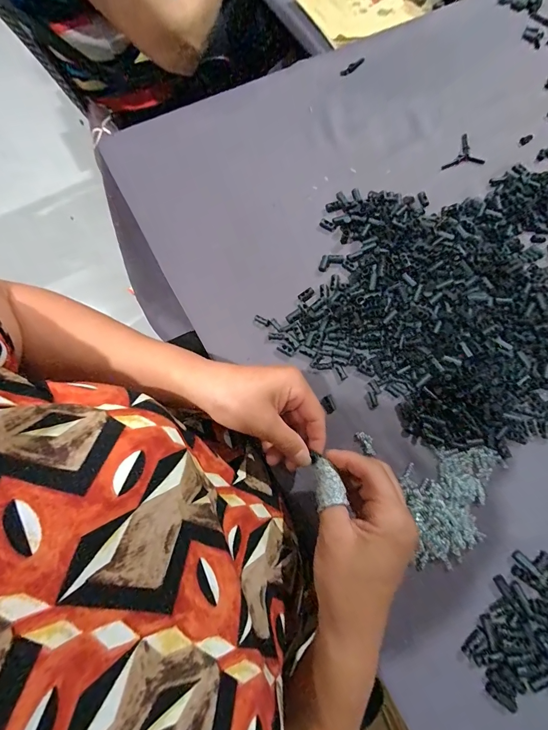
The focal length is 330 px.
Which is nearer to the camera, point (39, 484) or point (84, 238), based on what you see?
point (39, 484)

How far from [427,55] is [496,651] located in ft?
2.424

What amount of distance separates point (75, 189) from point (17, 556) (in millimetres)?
1238

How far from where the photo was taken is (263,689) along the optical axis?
7.38 inches

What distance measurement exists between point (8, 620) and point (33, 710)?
0.112ft

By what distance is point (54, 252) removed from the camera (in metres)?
1.065

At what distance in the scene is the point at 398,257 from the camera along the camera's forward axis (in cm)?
37.6

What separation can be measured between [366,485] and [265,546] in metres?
0.097

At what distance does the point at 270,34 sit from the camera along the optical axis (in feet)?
1.847

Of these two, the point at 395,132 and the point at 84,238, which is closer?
the point at 395,132

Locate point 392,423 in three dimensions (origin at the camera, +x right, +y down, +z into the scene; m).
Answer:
(0.125, 0.062, 0.346)

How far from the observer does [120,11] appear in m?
0.442

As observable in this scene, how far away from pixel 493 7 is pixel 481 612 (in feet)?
2.883

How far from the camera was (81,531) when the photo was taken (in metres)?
0.168

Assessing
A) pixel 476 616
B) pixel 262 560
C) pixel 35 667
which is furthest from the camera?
pixel 476 616

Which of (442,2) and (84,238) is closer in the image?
(442,2)

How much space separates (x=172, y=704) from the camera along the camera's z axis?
160 millimetres

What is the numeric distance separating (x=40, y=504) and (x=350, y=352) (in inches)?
11.56

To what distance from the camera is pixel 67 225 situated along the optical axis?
105.1 centimetres

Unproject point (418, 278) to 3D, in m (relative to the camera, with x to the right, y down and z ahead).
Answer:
(0.161, -0.097, 0.363)

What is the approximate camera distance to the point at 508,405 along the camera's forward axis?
344mm

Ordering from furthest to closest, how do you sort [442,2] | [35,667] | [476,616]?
[442,2] > [476,616] > [35,667]

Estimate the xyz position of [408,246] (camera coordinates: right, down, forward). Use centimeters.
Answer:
(15.6, -13.6, 37.7)
